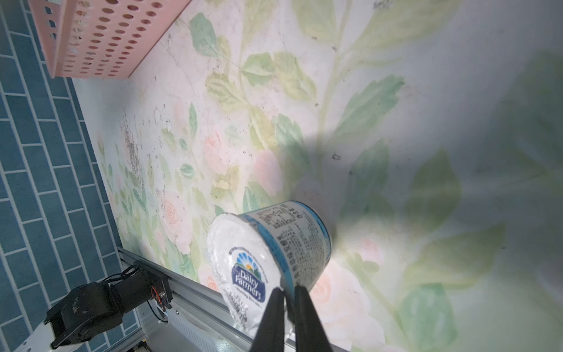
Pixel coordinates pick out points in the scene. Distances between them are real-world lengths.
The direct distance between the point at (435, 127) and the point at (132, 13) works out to 27.3 cm.
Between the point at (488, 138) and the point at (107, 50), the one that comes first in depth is the point at (488, 138).
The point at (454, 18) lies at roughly 8.7 cm from the camera.
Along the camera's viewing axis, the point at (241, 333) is 27.1 cm out.
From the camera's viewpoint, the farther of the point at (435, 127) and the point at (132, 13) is the point at (132, 13).
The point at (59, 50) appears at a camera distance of 21.4 cm.
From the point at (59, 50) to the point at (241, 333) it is 38.0 cm.
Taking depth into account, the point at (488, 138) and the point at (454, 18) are 5.1 cm apart.
